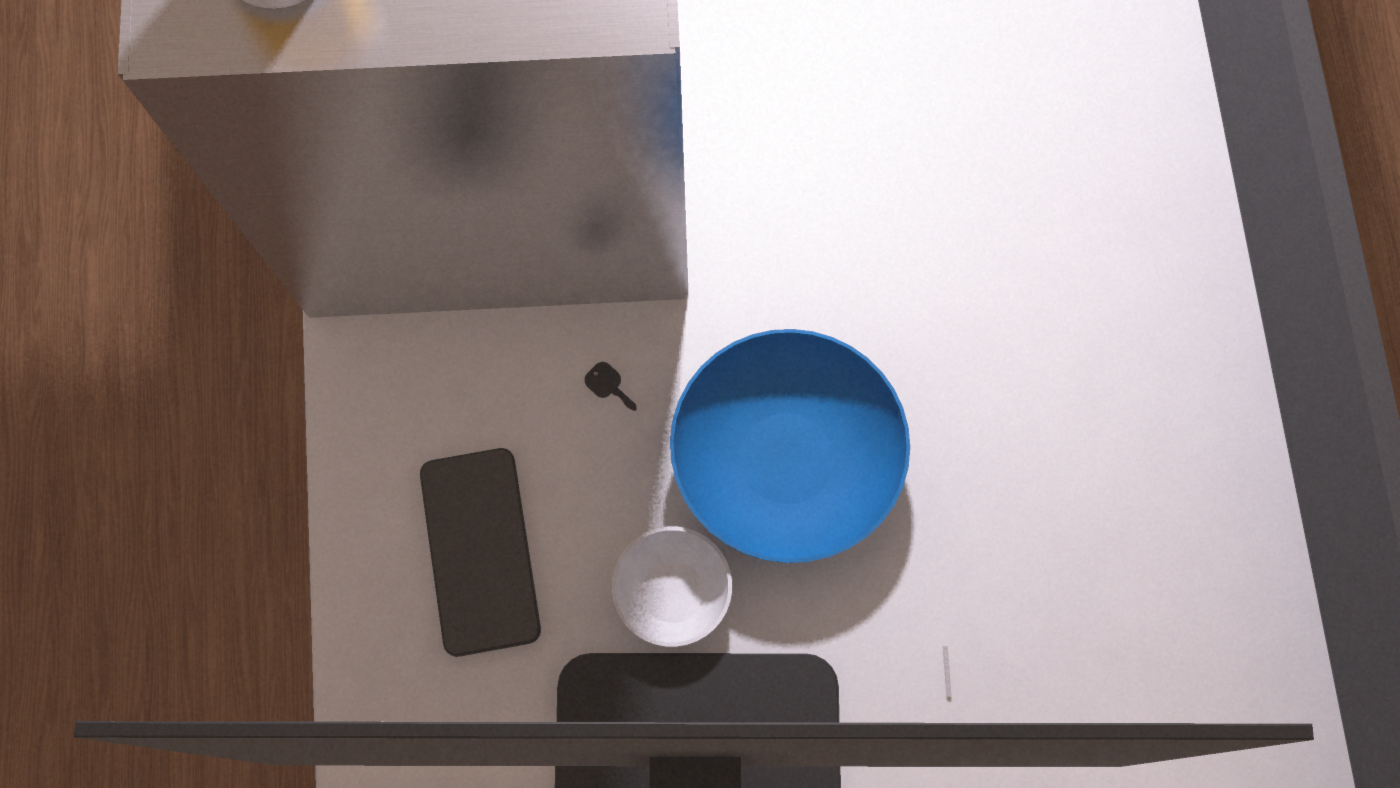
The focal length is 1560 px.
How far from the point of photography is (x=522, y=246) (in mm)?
1177

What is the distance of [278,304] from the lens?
1.958 meters

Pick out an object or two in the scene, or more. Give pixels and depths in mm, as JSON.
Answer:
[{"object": "bowl", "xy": [790, 445], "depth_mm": 1275}]

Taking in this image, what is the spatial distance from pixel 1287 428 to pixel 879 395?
33.7 cm

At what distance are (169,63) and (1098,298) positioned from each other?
771 mm

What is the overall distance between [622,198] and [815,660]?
1.298 ft

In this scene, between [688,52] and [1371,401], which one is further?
[688,52]

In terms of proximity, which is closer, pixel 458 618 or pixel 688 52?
pixel 458 618

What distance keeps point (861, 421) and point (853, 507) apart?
2.82 inches

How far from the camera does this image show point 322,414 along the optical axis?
4.227 ft

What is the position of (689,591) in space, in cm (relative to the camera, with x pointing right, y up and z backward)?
(-0.8, -15.7, -124.4)

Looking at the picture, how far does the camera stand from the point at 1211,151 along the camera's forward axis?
1.347 m

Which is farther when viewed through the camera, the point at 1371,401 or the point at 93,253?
the point at 93,253

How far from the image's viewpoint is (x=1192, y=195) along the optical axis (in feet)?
4.385

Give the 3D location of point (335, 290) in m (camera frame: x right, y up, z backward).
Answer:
(-0.292, 0.083, -1.249)

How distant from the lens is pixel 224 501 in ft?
6.205

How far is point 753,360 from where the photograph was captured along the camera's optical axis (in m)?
1.269

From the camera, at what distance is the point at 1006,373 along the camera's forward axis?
1.295m
